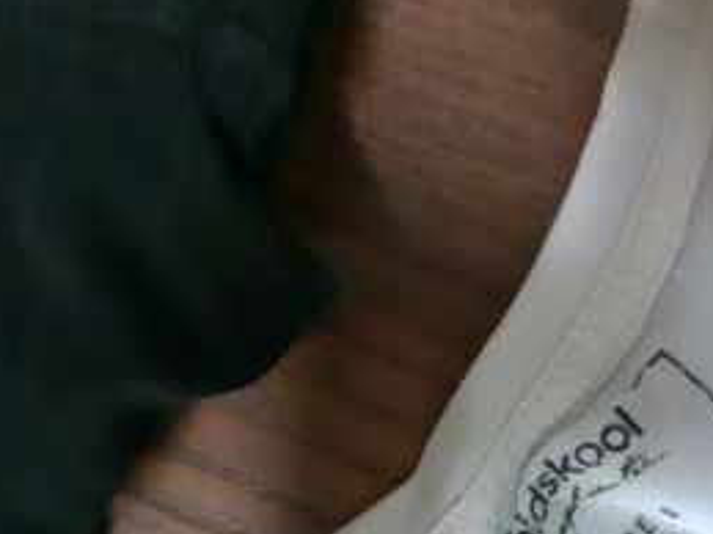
1. The surface at (596, 144) farther than the surface at (180, 207) by, in cm?
3.4 cm
2. the surface at (17, 50) vs the surface at (441, 78), which is further away
The surface at (441, 78)
3. How far does the surface at (524, 521) lie from the point of view of this shot, in cm?
15.3 cm
